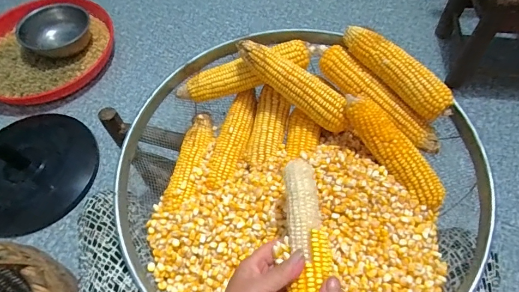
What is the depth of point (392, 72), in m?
0.515
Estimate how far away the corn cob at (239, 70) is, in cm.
58.8
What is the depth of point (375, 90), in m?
0.534
